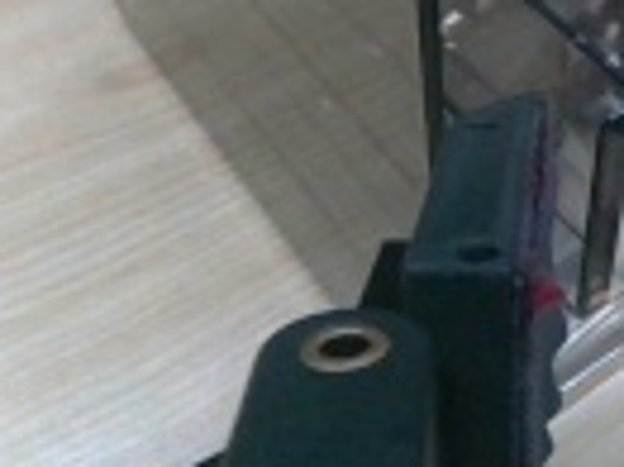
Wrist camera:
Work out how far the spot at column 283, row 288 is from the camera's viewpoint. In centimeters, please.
19.9 cm
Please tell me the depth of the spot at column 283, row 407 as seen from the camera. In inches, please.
2.7 in
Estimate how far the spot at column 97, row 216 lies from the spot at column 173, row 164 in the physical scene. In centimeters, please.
1.8 cm
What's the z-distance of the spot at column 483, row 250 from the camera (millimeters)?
74 mm
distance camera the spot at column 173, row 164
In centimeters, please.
22.0 cm
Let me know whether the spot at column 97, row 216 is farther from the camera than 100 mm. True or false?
true
